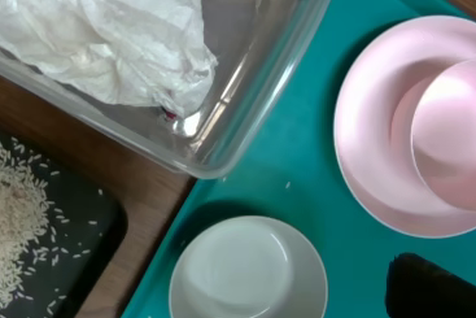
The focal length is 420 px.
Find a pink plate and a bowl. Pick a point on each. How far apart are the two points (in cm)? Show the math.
Pink plate: pixel (427, 43), depth: about 36.0 cm
Bowl: pixel (248, 283), depth: about 35.7 cm
Gap in the image plane: about 25.7 cm
Depth gap = 36.0 - 35.7 = 0.3 cm
Distance = sqrt(gap in the image plane^2 + depth gap^2) = sqrt(25.7^2 + 0.3^2) = 25.7 cm
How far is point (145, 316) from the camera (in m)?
0.352
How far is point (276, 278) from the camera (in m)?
0.359
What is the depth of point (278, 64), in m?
0.259
